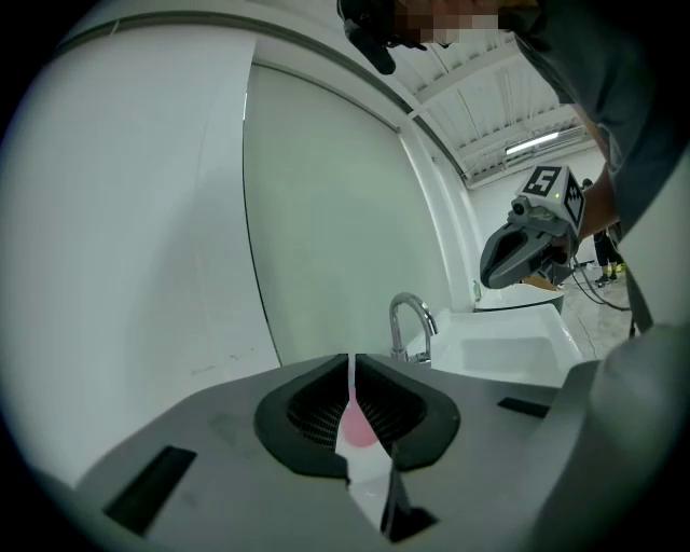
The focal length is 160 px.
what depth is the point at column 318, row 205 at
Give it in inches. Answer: 24.1
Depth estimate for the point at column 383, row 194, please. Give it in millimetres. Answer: 937
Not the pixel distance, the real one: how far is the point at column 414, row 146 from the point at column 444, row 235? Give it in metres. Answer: 1.007
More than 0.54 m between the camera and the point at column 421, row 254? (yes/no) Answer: yes
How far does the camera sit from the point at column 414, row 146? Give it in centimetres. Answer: 136.3
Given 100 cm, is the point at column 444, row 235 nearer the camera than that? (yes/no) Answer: no
